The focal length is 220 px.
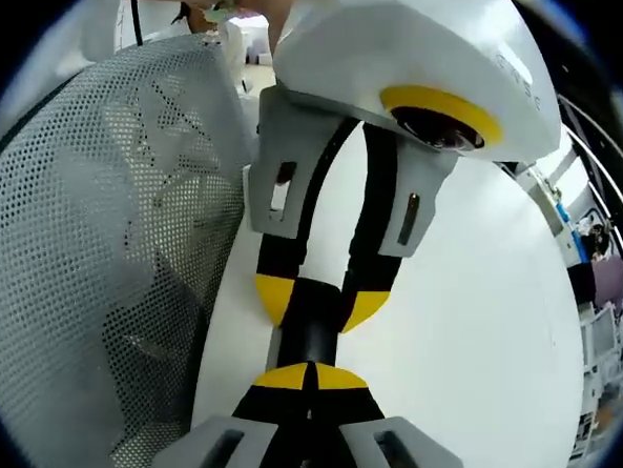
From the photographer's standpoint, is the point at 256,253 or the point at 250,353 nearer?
the point at 250,353

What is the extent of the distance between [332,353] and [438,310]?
0.403 feet

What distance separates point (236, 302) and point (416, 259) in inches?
6.92

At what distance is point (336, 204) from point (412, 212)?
125 millimetres

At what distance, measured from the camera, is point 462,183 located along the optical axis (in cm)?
36.0

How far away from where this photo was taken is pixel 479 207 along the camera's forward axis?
1.079 feet

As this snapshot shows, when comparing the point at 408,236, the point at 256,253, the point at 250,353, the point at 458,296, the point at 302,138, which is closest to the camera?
the point at 302,138

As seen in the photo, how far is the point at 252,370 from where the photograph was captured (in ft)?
0.40

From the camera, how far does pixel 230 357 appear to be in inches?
4.83

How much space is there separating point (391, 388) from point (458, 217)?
0.868 feet

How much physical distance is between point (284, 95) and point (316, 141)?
0.077 ft

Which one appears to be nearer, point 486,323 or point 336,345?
point 336,345

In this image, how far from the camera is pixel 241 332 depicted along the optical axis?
0.13 m

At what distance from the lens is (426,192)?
96mm

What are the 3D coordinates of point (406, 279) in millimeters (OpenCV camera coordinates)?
(90, 41, 193)

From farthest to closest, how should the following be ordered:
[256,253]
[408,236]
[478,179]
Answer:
[478,179]
[256,253]
[408,236]

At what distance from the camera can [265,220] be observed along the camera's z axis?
102 millimetres

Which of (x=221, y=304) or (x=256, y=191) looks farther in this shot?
(x=221, y=304)

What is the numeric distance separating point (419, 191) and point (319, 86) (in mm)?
71

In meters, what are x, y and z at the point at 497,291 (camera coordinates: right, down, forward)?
(0.260, 0.072, 0.219)

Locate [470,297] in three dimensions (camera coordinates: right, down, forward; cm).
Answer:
(18.4, 6.8, 20.1)

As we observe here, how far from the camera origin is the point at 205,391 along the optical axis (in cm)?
10.4

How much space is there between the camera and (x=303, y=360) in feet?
0.39
